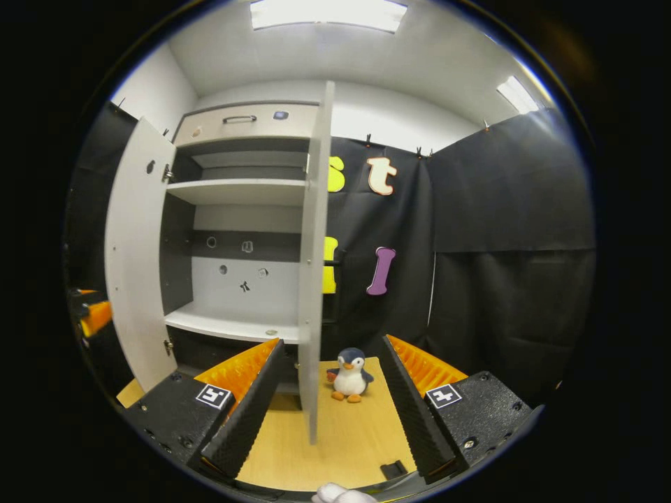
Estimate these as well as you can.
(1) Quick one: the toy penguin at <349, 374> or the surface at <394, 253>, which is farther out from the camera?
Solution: That would be the surface at <394, 253>.
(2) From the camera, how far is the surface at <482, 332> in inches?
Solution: 30.8 in.
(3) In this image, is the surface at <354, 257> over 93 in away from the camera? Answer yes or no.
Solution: no
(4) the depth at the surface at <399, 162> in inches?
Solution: Somewhere near 43.3 in.
